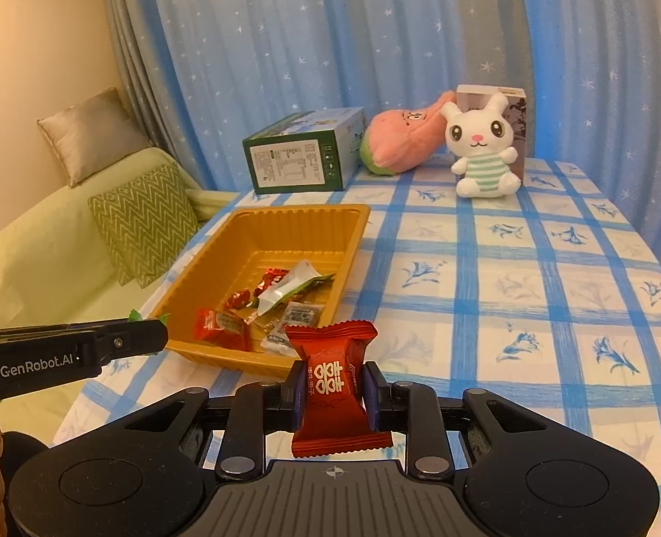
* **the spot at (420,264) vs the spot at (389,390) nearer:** spot at (389,390)
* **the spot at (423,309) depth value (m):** 0.37
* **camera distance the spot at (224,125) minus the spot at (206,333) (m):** 0.89
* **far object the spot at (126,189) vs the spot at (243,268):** spot at (126,189)
